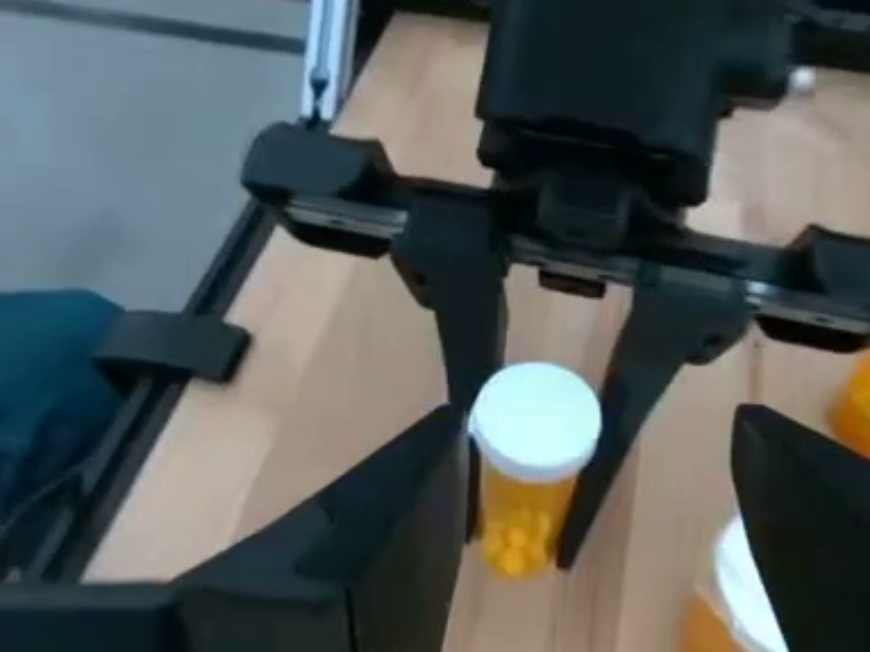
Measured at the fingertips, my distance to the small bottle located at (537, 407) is 4.3 cm.
